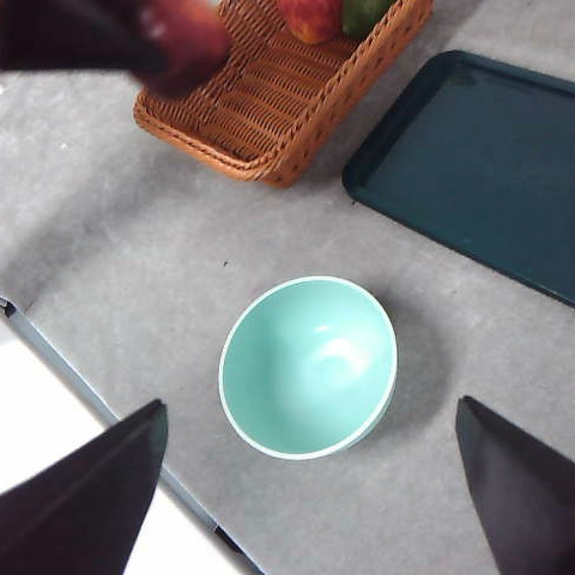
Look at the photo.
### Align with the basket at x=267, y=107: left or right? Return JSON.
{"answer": "left"}

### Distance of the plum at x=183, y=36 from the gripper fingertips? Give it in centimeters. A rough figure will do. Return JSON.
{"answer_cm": 25}

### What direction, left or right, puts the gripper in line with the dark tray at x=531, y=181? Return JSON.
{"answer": "right"}

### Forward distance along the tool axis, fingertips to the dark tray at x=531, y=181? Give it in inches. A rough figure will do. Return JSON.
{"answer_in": 12}

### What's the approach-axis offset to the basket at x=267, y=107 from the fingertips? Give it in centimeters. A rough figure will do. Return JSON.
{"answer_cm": 44}

